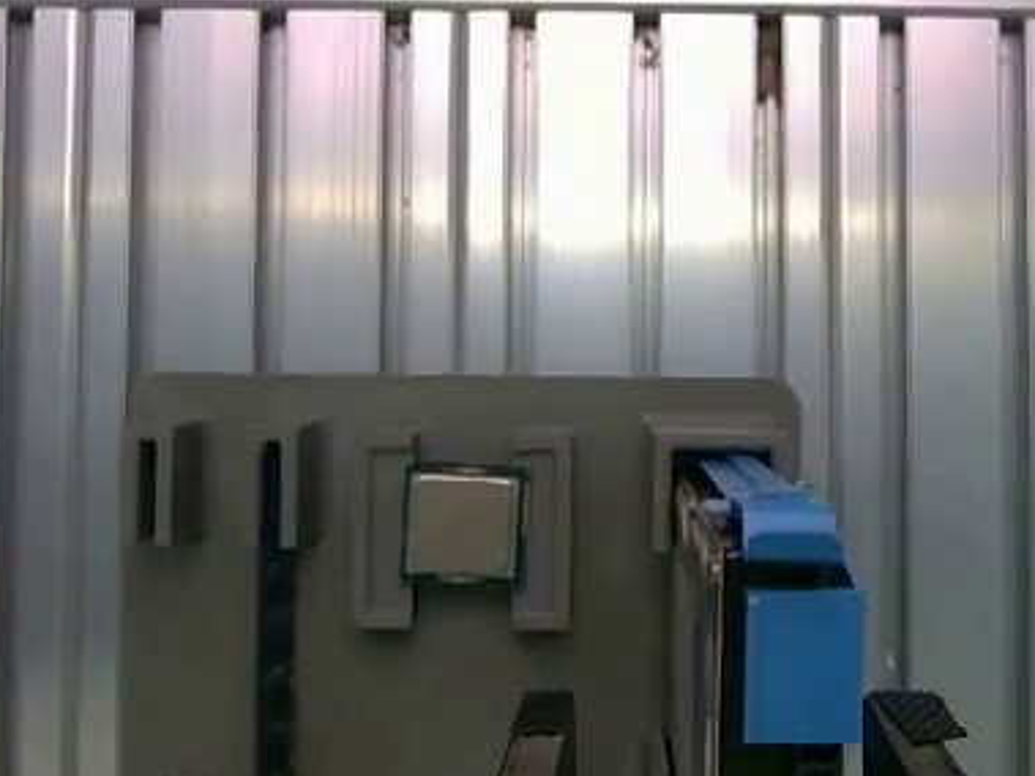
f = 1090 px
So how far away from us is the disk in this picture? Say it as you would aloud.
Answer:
Nineteen centimetres.
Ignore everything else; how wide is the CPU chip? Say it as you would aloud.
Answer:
Three centimetres.
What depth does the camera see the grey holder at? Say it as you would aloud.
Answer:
Thirty-four centimetres.
